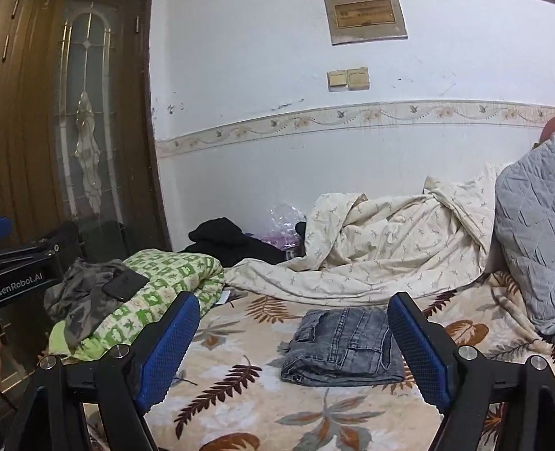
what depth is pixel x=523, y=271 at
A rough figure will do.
Around 0.47 meters

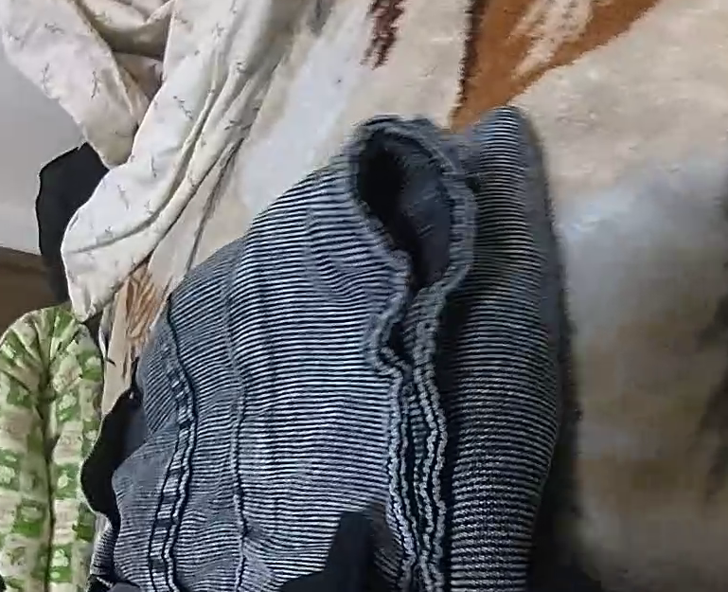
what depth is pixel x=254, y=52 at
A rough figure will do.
Around 0.33 meters

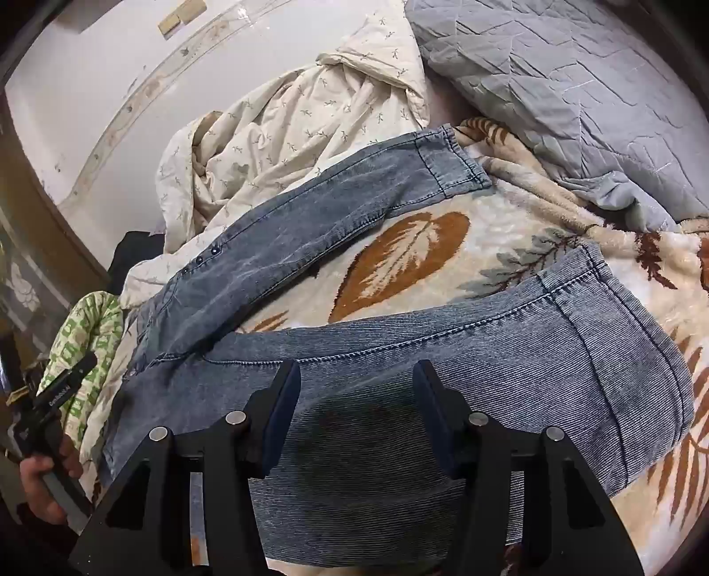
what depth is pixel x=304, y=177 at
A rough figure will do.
Around 0.40 meters

